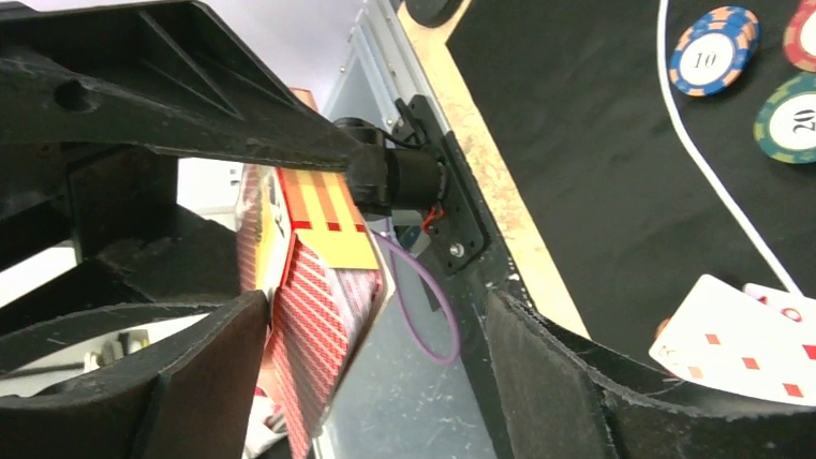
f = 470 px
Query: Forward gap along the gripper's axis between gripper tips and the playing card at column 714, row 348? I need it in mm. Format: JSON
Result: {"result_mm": 56}
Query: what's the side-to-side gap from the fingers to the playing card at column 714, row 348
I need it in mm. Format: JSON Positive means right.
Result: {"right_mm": 197}
